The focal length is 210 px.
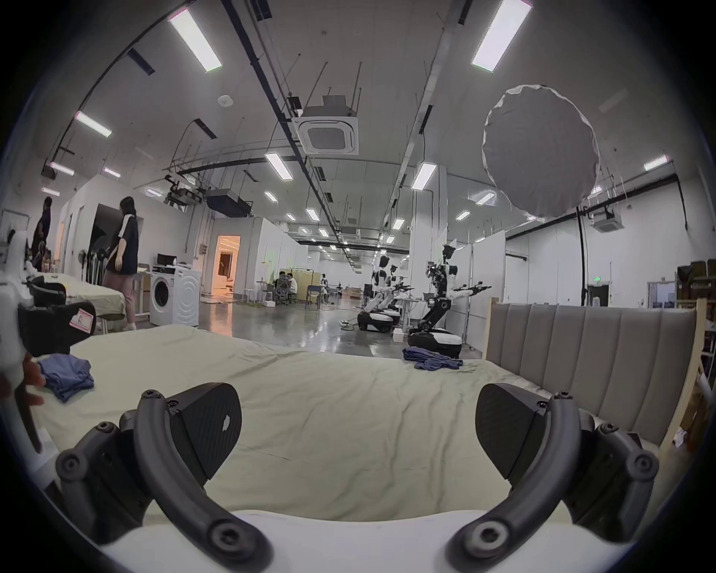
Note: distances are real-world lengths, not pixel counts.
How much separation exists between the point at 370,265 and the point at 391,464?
7.963 m

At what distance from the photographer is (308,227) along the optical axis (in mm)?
8302

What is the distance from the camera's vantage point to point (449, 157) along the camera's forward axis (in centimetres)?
562.6

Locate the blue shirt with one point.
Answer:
[431,363]

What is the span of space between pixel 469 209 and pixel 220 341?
9.084 m

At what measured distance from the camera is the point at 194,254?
6.265 meters

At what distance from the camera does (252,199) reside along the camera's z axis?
722.7 centimetres

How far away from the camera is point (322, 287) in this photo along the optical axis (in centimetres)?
713.9

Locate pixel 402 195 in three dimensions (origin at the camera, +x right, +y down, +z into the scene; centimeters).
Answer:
(165.1, -339.4, 728.3)

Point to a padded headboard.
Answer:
[581,348]

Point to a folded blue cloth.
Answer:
(67, 373)

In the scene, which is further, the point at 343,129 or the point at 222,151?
the point at 222,151

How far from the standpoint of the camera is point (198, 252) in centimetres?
642.2

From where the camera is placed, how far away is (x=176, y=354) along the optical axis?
629 millimetres

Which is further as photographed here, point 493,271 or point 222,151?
point 222,151

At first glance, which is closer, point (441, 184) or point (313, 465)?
point (313, 465)

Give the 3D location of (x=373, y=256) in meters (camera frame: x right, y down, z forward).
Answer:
(0.622, -1.211, 8.226)

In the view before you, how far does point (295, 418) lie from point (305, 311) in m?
6.194

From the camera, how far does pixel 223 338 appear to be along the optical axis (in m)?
1.020

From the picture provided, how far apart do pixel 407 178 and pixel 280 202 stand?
5109 millimetres
